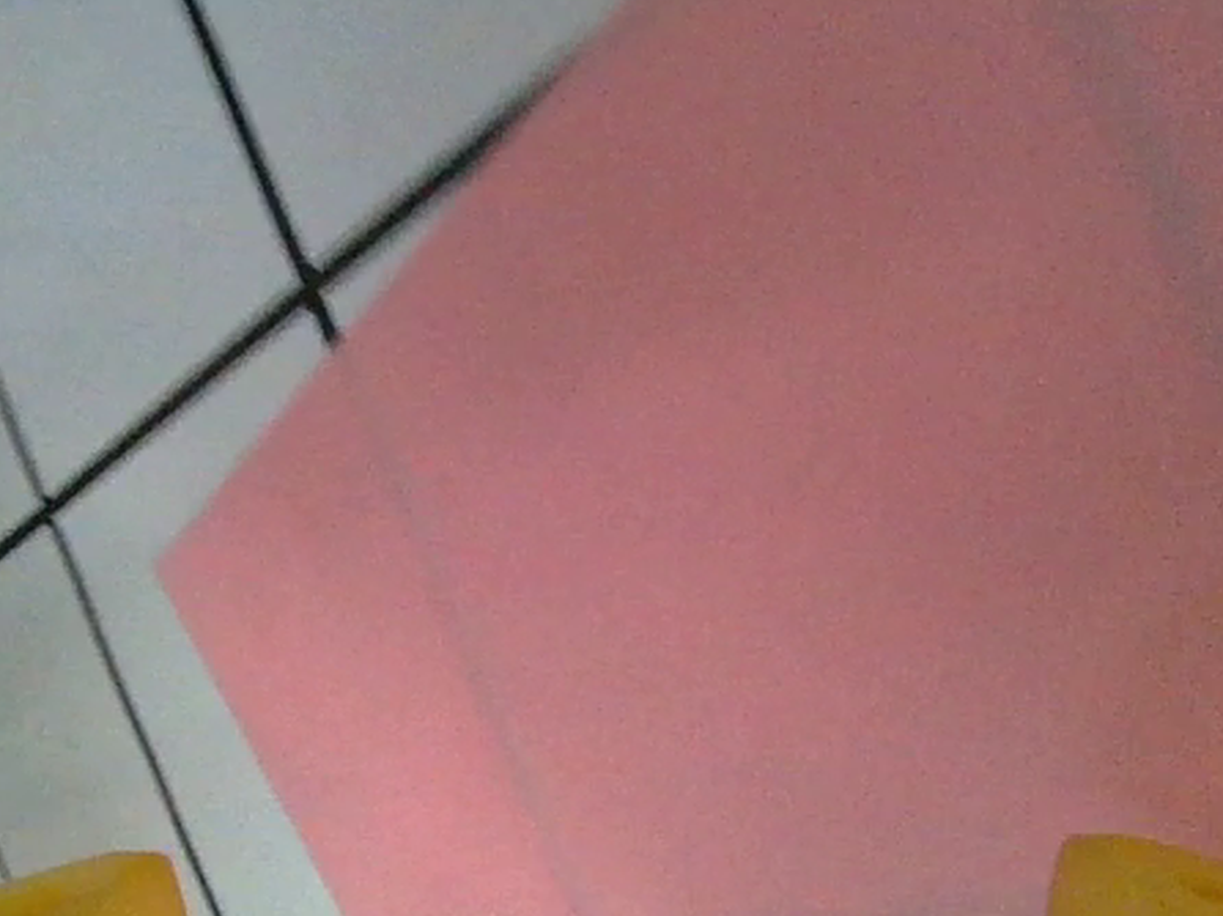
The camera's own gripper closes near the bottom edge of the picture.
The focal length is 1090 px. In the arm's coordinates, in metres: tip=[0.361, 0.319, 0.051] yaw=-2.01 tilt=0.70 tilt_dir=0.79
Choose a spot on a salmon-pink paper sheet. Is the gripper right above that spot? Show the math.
Salmon-pink paper sheet: pixel (889, 459)
Where the gripper would land: (811, 747)
Gap right in the image ~ 0.007 m
Gap up in the image ~ 0.034 m
Image right, in the arm's axes = (cos(yaw), sin(yaw)) = (cos(-2.01), sin(-2.01)) = (-0.425, -0.905)
Image up, in the arm's axes = (-sin(yaw), cos(yaw)) = (0.905, -0.425)
Move = gap right * image right + gap up * image up = 0.007 * (-0.425, -0.905) + 0.034 * (0.905, -0.425) = (0.028, -0.021) m
Goal = tip + move = (0.361, 0.319) + (0.028, -0.021) = (0.389, 0.298) m
Length of the move = sqrt(0.028**2 + (-0.021)**2) = 0.035 m
Lined up (within 0.02 m)? 0.035 >= 0.02, so no
